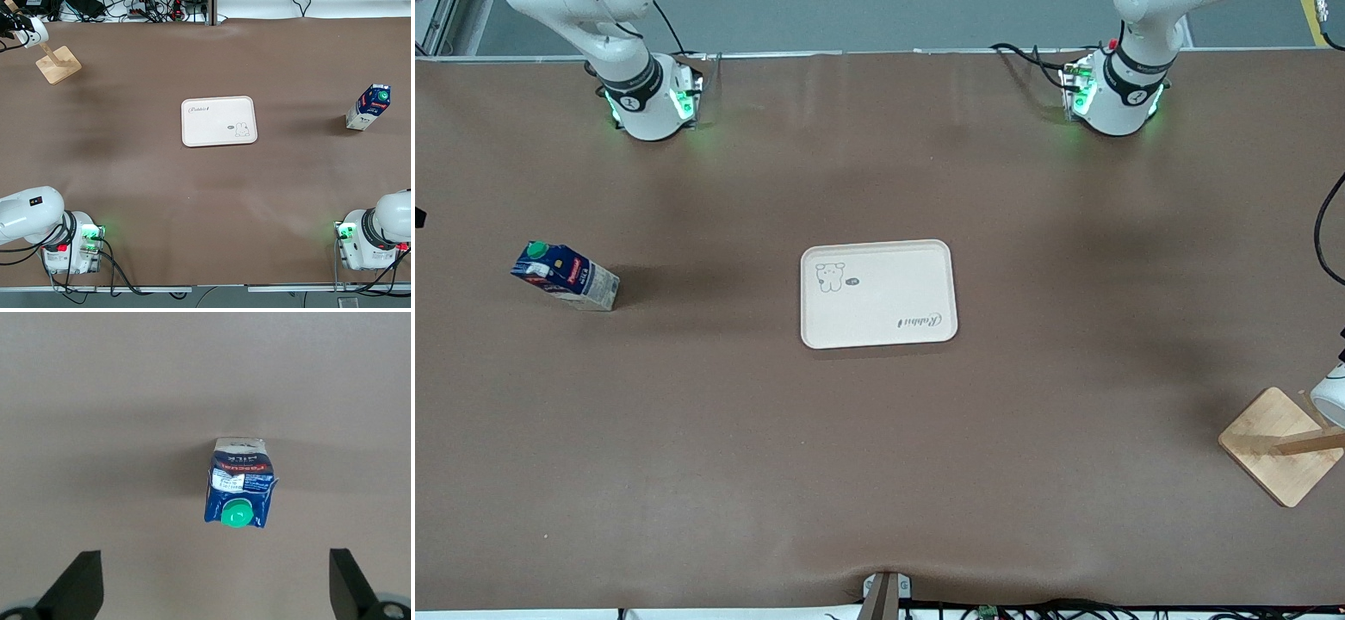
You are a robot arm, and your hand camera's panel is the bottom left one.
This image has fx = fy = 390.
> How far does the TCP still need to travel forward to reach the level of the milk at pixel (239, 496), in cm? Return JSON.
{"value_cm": 24.5}
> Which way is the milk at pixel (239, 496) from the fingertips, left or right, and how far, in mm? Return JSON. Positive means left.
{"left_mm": -11}
